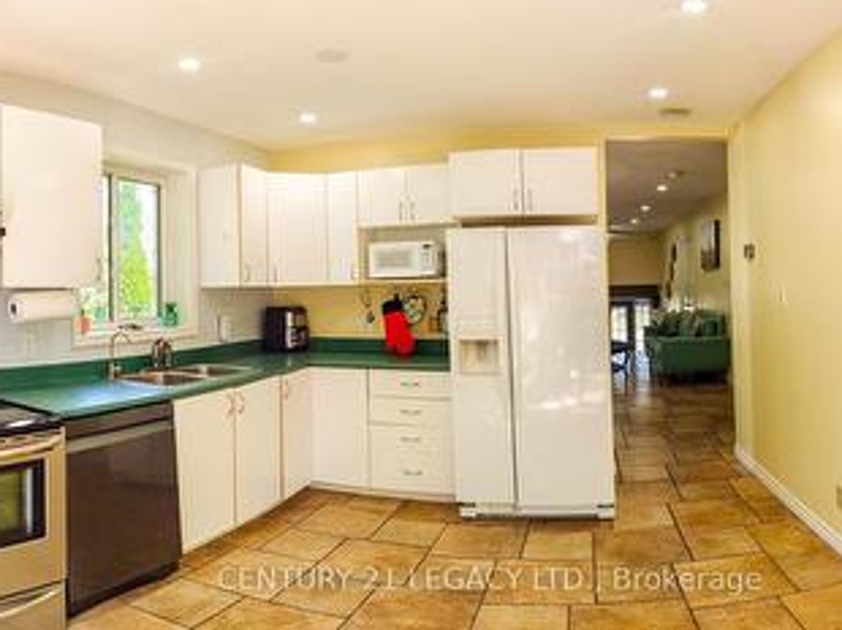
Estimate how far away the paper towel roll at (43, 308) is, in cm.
275.6
